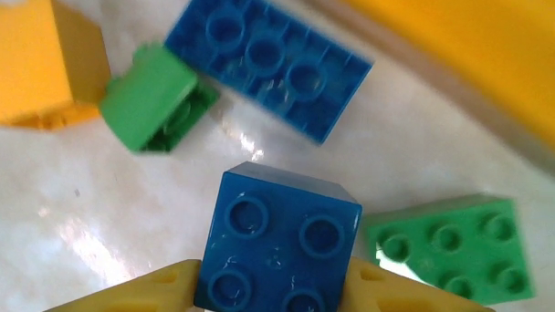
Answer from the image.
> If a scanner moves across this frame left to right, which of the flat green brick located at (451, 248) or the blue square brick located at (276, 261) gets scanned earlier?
The blue square brick.
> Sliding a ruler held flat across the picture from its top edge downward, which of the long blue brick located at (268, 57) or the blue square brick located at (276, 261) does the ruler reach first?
The long blue brick.
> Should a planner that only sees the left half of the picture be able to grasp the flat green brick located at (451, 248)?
No.
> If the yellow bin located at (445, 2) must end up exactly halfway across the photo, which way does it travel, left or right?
Left.
